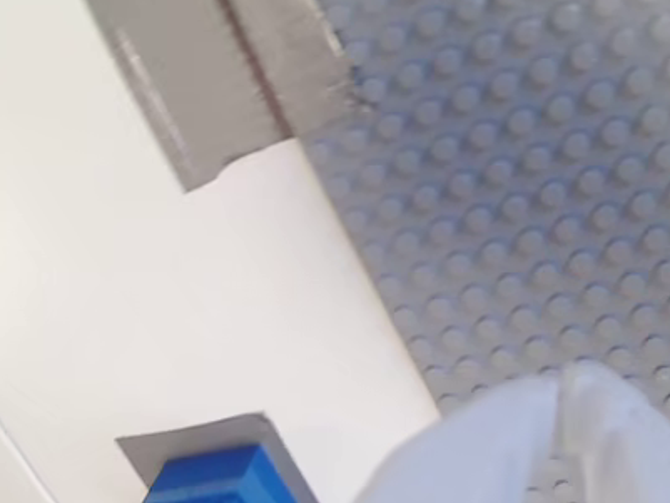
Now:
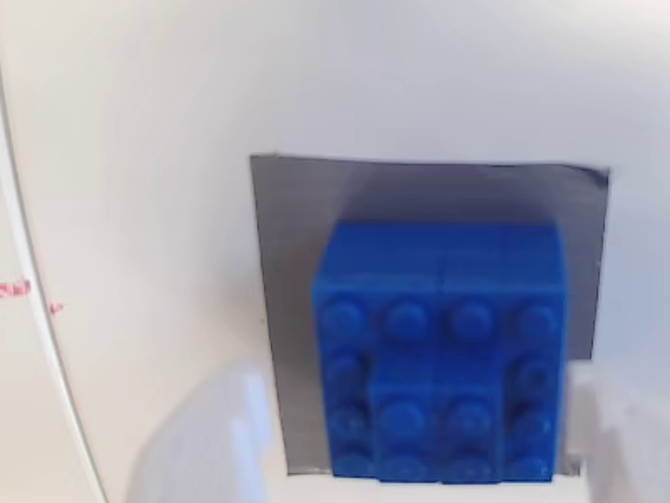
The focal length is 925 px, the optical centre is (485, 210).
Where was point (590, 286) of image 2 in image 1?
[294, 470]
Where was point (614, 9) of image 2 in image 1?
[222, 335]
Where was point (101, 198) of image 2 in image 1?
[68, 467]
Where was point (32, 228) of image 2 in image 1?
[47, 486]
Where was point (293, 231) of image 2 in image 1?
[151, 469]
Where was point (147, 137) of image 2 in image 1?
[73, 437]
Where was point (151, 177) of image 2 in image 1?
[83, 455]
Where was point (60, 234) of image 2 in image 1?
[61, 487]
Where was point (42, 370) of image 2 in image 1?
out of view
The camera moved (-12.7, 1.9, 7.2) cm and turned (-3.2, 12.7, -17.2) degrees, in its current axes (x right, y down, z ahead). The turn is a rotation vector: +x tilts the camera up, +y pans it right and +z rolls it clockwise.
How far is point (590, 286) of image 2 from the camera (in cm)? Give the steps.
Match in image 1: (294, 470)
Lens distortion: too large to triangulate
Depth ≈ 13.5 cm
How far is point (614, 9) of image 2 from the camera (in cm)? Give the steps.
Match in image 1: (222, 335)
Lens distortion: too large to triangulate
Depth ≈ 11.8 cm
